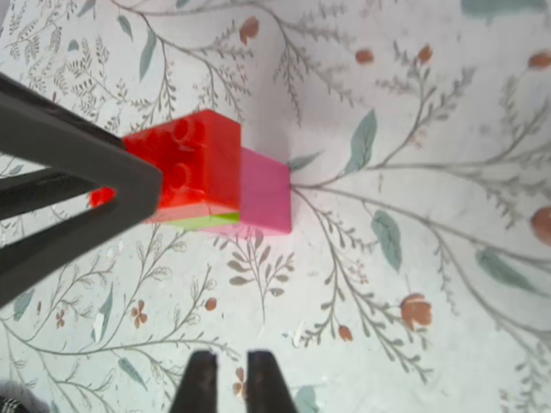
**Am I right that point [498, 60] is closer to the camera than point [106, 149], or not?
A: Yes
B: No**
B: No

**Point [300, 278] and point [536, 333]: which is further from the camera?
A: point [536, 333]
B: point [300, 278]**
B: point [300, 278]

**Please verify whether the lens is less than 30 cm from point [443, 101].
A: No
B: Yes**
B: Yes

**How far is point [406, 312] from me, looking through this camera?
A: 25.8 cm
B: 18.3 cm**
B: 18.3 cm

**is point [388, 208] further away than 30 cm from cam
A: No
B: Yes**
A: No

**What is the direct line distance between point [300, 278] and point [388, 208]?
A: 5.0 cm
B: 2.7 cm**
A: 5.0 cm

